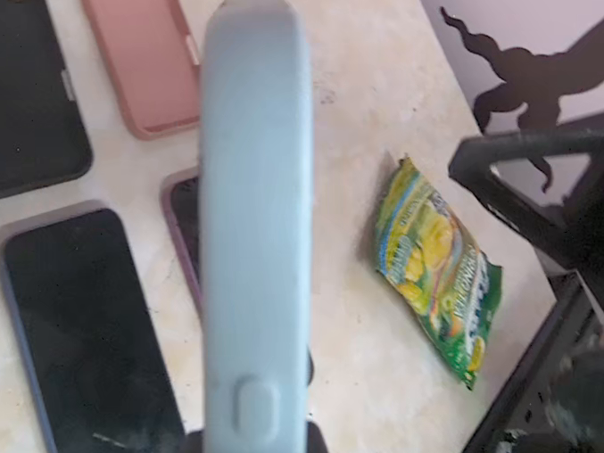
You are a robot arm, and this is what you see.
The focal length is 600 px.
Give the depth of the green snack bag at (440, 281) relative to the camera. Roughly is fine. 21 inches
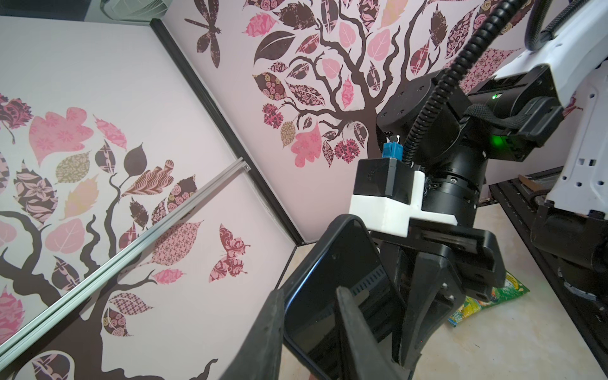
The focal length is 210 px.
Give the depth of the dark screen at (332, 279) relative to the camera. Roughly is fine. 5 inches
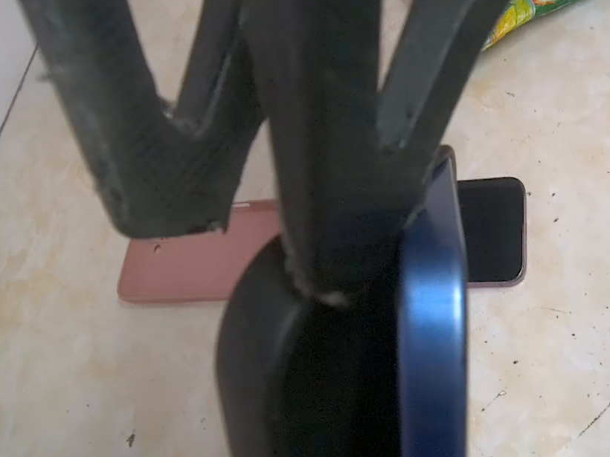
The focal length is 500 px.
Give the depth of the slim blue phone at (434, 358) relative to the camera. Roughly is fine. 2 inches
